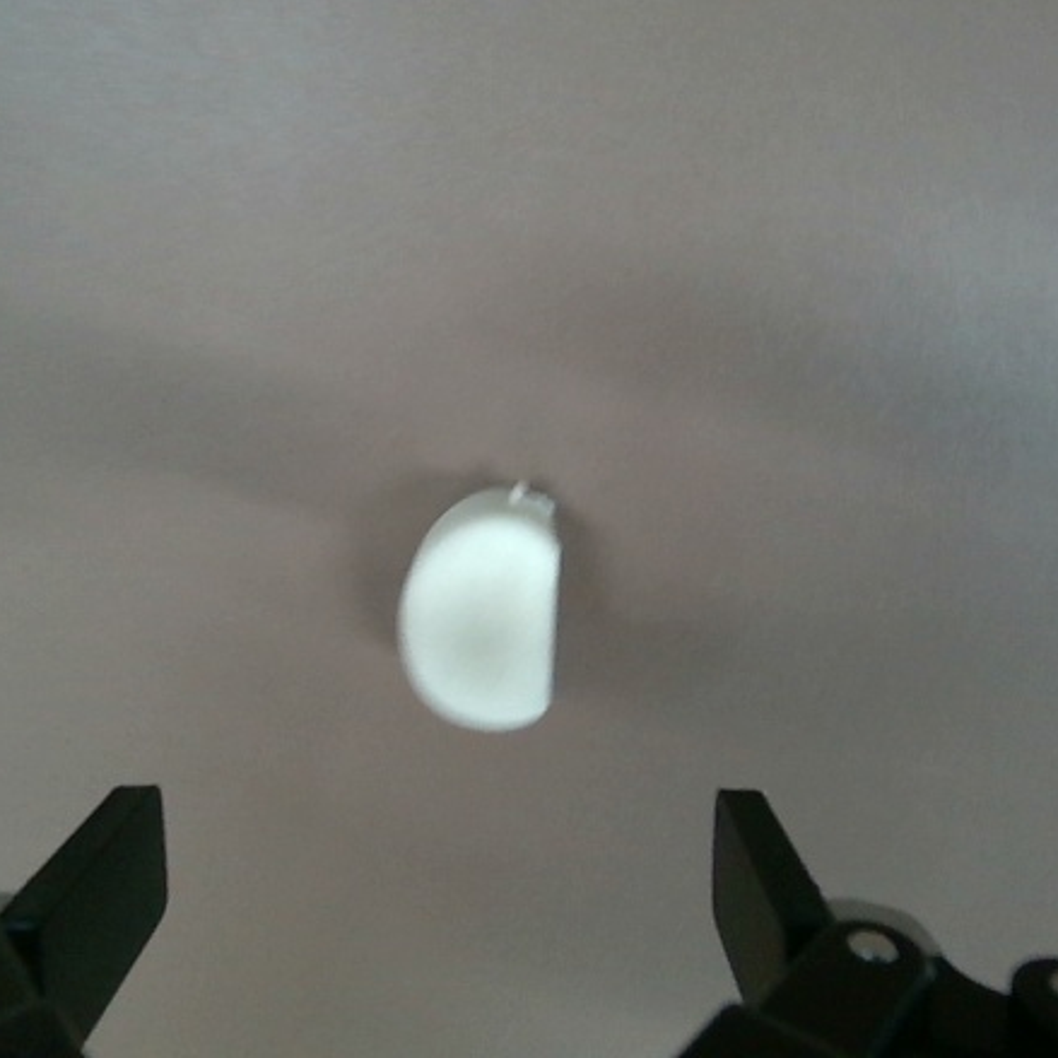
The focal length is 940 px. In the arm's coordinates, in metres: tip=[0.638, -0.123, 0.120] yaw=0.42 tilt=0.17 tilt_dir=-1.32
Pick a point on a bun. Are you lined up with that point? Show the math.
Bun: pixel (485, 618)
Where the gripper would land: (466, 640)
Offset right in the picture ≈ 0.006 m
Offset up in the picture ≈ 0.006 m
Picture right, in the arm's axes = (cos(yaw), sin(yaw)) = (cos(0.42), sin(0.42)) = (0.913, 0.408)
Picture up, in the arm's axes = (-sin(yaw), cos(yaw)) = (-0.408, 0.913)
Move = offset right × picture right + offset up × picture up = 0.006 × (0.913, 0.408) + 0.006 × (-0.408, 0.913) = (0.003, 0.008) m
Target = tip + move = (0.638, -0.123) + (0.003, 0.008) = (0.641, -0.115) m
Length of the move = √(0.003² + 0.008²) = 0.009 m
Lined up (within 0.02 m)? 0.009 < 0.02, so yes
